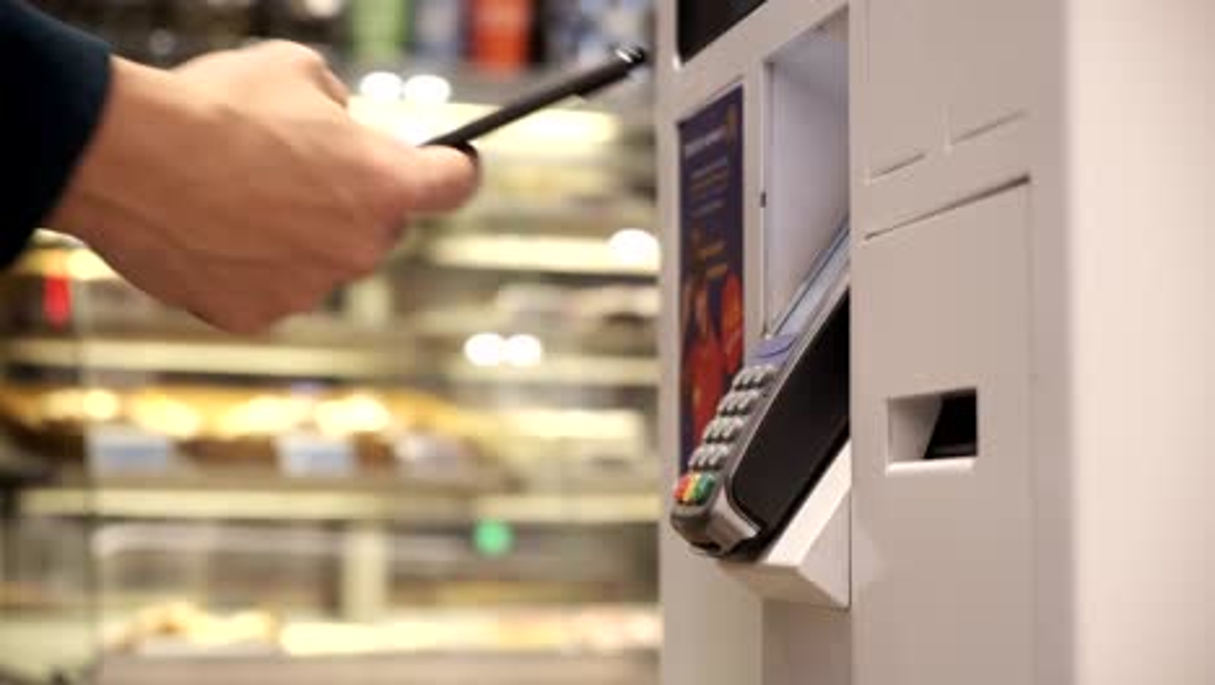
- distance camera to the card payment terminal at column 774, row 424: 4.5 ft.
